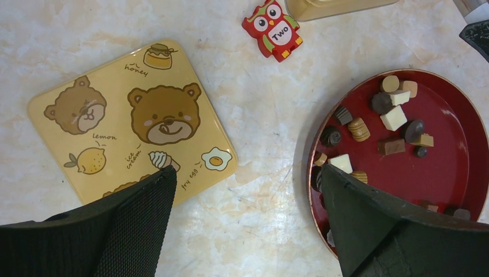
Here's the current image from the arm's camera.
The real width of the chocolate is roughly 3.0 centimetres.
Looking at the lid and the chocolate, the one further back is the chocolate.
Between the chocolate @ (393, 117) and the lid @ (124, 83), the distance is 35.1 centimetres.
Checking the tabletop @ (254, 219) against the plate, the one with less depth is the tabletop.
